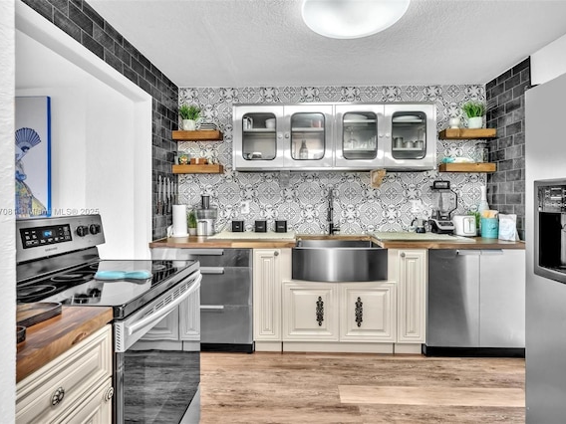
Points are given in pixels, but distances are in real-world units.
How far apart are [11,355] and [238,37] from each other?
238 cm

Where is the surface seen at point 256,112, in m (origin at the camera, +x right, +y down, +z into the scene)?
(-0.23, -0.86, 3.25)

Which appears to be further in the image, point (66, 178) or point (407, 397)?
point (66, 178)

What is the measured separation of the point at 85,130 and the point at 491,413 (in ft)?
10.2

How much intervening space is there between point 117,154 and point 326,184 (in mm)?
1824

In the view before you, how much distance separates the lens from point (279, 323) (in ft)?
9.58

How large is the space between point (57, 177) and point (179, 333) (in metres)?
1.80

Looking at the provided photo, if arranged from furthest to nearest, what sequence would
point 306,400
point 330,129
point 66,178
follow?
point 330,129 > point 66,178 > point 306,400

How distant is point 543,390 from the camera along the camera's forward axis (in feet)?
4.54

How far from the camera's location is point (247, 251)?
9.54ft

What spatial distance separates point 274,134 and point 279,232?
89 centimetres

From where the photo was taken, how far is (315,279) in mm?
2871

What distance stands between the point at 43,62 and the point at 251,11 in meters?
1.36

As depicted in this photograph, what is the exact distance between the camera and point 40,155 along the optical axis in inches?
106

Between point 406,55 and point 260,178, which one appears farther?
point 260,178

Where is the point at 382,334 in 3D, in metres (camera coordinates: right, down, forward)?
(0.77, 0.95, 2.87)

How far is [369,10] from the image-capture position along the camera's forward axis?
173cm

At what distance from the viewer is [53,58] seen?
234cm

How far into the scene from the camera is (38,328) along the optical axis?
37.9 inches

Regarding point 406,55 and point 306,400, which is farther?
point 406,55

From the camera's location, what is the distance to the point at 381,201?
139 inches

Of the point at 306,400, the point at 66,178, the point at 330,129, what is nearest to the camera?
the point at 306,400

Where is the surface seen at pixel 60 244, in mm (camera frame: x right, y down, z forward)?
(-1037, 151, 1757)
